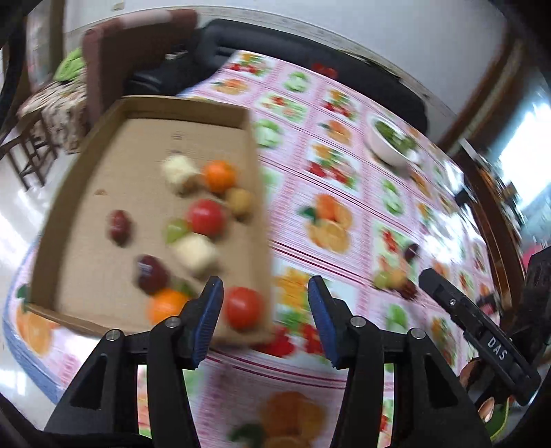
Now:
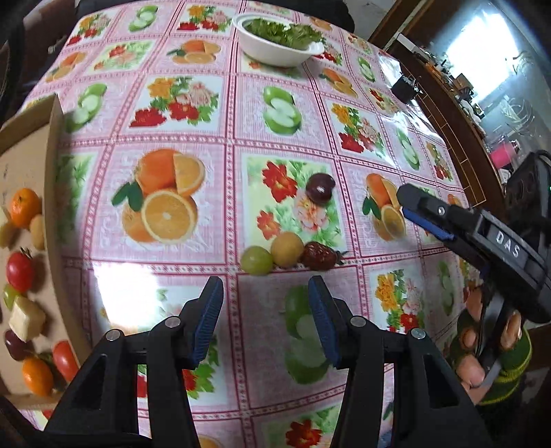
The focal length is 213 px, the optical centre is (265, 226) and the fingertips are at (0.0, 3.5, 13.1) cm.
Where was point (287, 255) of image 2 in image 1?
[398, 283]
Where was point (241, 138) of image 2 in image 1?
[371, 208]
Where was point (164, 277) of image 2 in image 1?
[328, 272]
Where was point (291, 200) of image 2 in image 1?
[396, 255]
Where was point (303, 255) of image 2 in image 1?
[405, 287]
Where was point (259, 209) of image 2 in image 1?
[380, 253]
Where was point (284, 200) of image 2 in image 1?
[392, 253]
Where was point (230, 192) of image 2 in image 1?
[366, 237]
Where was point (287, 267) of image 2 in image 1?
[392, 291]
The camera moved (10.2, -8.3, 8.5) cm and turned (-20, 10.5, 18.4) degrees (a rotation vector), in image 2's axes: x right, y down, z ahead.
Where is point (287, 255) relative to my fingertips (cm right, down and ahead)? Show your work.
Match in image 1: (398, 283)
Lens distortion: large, but it has little effect on this depth
With the camera's turn undone = (398, 283) rotated by (20, -10.5, -18.4) degrees = (348, 172)
Disparity in y = 172 - 255 = -83 px
Pixels from centre = 172 - 226 = -54 px
Depth = (focal length * move down - pixels from centre * move ahead) / disparity = (213 * (-8.3) - (-54) * 8.5) / (-83) = (-1767.9 - (-459)) / (-83) = -1308.9 / (-83) = 15.8 cm
Right of the camera = (x - centre x) * depth / focal length = (287 - 265) * 15.8 / 213 = 1.6 cm
Down from the camera = (y - centre y) * depth / focal length = (255 - 226) * 15.8 / 213 = 2.2 cm
From the fingertips = (right, down, depth) - fingertips = (1.6, 2.2, 15.8) - (0.0, 3.5, 13.1) = (1.6, -1.3, 2.7) cm
Would closing now pinch that exact spot? no
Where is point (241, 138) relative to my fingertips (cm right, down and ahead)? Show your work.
Match in image 1: (371, 208)
Lens distortion: too large to triangulate
Estimated depth: about 20.0 cm
Right of the camera: about -2.4 cm
Down from the camera: about -8.8 cm
From the fingertips = (right, down, depth) - fingertips = (-2.4, -8.8, 20.0) - (0.0, 3.5, 13.1) = (-2.4, -12.3, 6.9) cm
Would closing now pinch that exact spot? no
